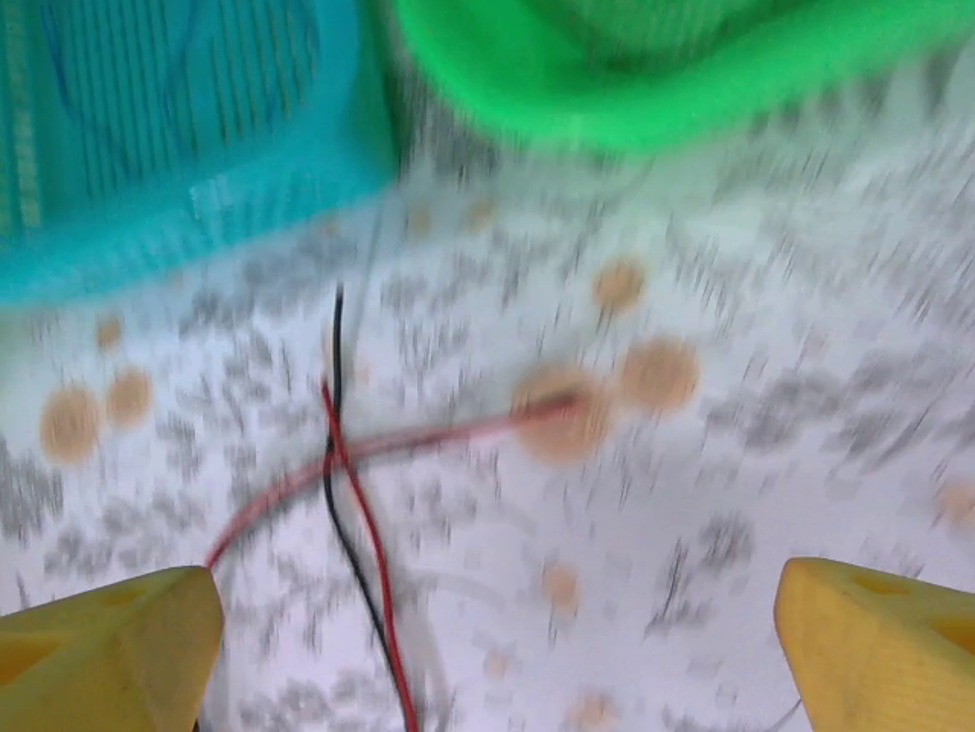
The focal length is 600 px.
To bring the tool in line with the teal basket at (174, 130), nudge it left.
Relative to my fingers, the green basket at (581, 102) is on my right.
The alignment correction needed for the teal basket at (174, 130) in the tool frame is 16.4 centimeters left and 5.3 centimeters up.
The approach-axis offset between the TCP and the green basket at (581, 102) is 8.8 centimeters.
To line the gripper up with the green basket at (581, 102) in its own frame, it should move 2.1 centimeters right and 6.9 centimeters up.
